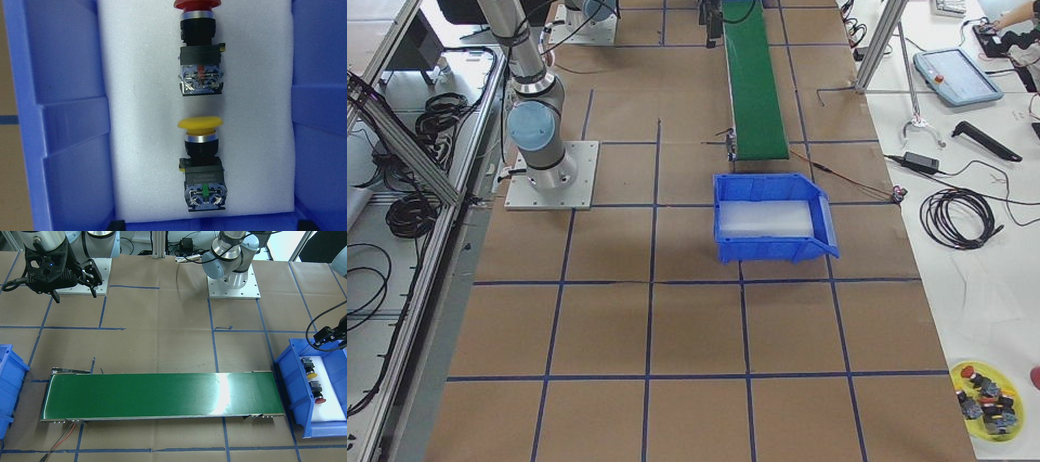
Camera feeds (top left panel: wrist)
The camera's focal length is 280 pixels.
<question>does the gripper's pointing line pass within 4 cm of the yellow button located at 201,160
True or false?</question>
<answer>true</answer>
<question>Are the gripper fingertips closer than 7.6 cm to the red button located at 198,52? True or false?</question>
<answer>false</answer>
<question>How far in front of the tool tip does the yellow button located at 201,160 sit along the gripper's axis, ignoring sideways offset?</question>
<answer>0.079 m</answer>
